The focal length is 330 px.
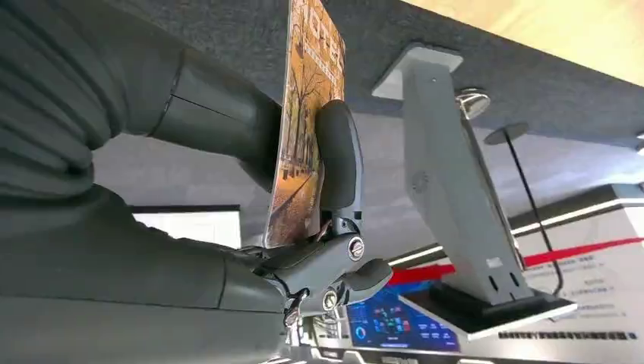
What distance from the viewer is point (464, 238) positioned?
1.089 metres

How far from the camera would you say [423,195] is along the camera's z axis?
1247mm

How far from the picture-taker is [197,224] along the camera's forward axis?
2.187 meters

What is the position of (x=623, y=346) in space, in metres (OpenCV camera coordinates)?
(3.215, 1.742, 3.490)

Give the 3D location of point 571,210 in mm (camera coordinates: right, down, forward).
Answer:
(3073, 324, 4021)

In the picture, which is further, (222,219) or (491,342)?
(491,342)

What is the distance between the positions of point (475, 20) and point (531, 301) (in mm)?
1105

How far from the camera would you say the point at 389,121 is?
1.760m

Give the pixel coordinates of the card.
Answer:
(300,129)

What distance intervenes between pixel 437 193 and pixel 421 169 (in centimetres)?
12.3

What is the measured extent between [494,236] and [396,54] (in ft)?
2.513

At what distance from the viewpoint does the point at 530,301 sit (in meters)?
1.038

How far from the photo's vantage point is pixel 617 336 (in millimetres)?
3535

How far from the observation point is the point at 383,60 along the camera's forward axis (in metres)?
1.282

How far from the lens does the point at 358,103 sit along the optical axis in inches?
60.47

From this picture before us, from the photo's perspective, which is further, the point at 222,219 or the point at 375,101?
the point at 222,219

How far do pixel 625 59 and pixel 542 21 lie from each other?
131 mm

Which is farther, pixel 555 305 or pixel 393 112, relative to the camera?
pixel 393 112
